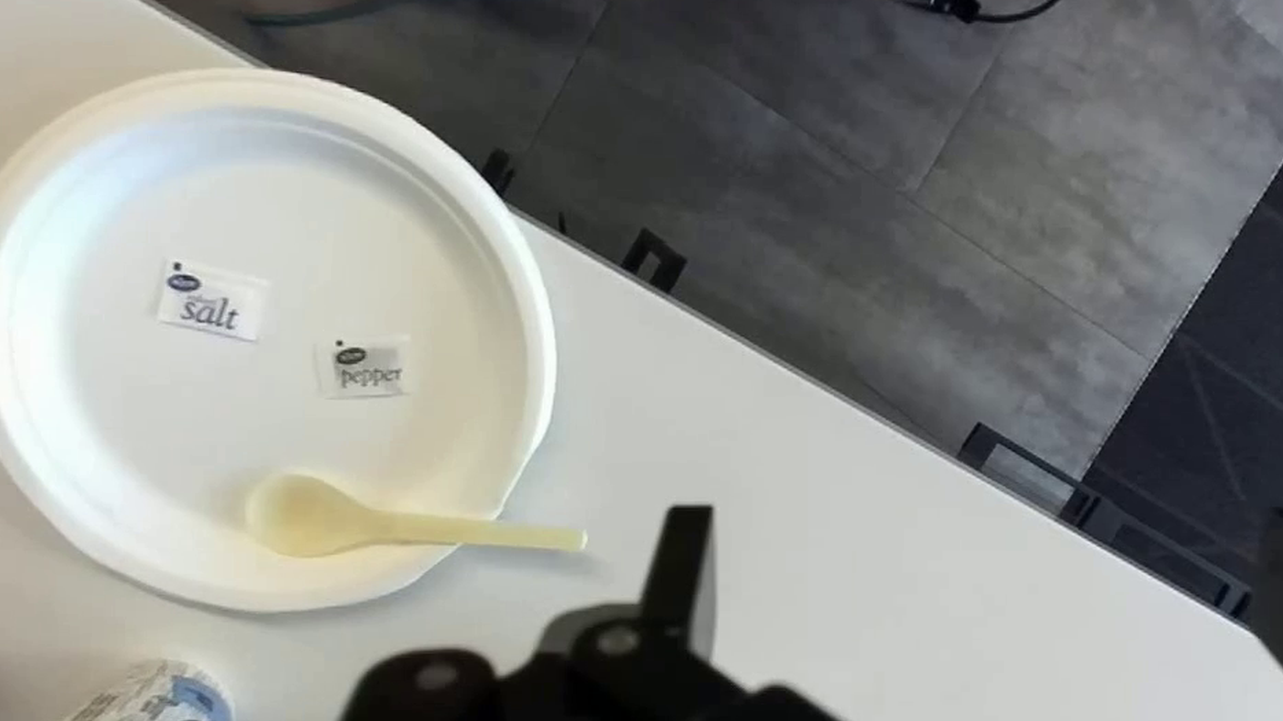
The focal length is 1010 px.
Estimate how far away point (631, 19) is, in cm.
122.4
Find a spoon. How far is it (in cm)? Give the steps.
Position in the image: (361, 528)
Edge pixels: (244, 510), (583, 547)
Apparent size = sqrt((583 - 244)^2 + (547 - 510)^2) = 341 px
Physical size: about 15.2 cm
Distance from the camera = focal length * physical size / apparent size = 1010 * 15.2 / 341 = 45.0 cm
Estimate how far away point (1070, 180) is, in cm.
139.5
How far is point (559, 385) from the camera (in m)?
0.467
